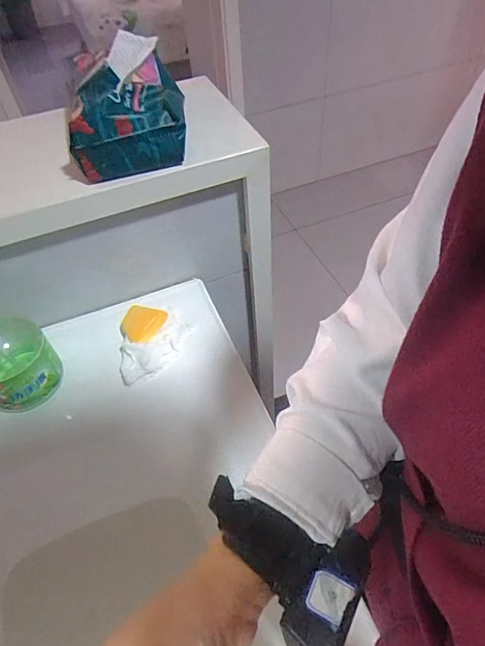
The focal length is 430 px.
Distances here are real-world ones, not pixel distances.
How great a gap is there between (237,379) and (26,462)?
0.249 m

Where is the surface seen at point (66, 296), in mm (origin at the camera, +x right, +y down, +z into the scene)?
(-223, -34, 548)

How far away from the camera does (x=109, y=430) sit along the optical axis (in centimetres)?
50.3

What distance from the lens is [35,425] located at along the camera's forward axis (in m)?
0.484

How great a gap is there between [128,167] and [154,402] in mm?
258

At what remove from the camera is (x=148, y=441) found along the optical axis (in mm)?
507

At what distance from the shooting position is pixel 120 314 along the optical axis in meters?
0.573

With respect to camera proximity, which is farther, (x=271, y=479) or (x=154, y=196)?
(x=154, y=196)

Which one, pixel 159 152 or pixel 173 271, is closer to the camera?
pixel 159 152

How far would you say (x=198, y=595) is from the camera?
237 mm

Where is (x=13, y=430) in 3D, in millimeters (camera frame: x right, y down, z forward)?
(-253, 120, 478)

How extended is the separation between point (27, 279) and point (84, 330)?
93 millimetres

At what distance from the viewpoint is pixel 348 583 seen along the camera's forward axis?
0.807 feet

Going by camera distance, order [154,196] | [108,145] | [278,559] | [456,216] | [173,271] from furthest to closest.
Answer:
[173,271] > [154,196] > [108,145] > [278,559] > [456,216]

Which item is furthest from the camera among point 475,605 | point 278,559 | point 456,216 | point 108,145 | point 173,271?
point 173,271

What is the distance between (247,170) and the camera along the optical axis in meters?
0.493

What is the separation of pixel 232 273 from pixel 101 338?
0.205m

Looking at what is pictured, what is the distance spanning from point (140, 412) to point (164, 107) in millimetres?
331

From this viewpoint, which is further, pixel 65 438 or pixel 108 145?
pixel 65 438

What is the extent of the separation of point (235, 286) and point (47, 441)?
1.068 ft

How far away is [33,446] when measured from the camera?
18.76 inches

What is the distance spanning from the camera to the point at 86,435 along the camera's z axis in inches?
19.53

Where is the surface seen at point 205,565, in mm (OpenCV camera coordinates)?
(-21, 138, 246)
